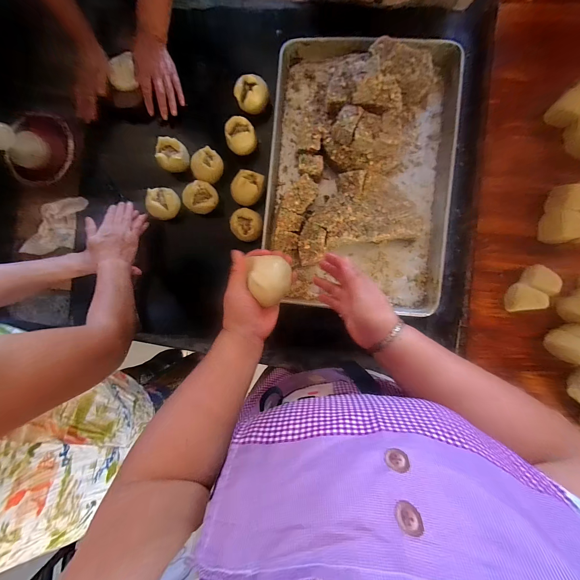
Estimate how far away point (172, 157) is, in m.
0.583
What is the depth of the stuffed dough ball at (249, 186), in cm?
59.8
